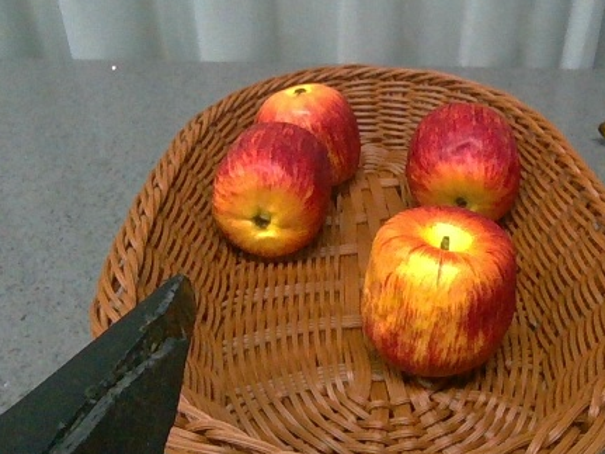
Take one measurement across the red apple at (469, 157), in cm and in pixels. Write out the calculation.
True size ≈ 6.4 cm
Opposite edges: (410, 146), (519, 167)
Apparent size = sqrt((519 - 410)^2 + (167 - 146)^2) = 111 px
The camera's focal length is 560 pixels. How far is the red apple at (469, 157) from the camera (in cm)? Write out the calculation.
Distance = focal length * true size / apparent size = 560 * 6.4 / 111 = 32.3 cm
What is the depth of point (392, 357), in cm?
23.9
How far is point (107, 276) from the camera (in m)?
0.231
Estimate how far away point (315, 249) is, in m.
0.336
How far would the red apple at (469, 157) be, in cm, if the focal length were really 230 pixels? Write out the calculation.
Distance = focal length * true size / apparent size = 230 * 6.4 / 111 = 13.3 cm
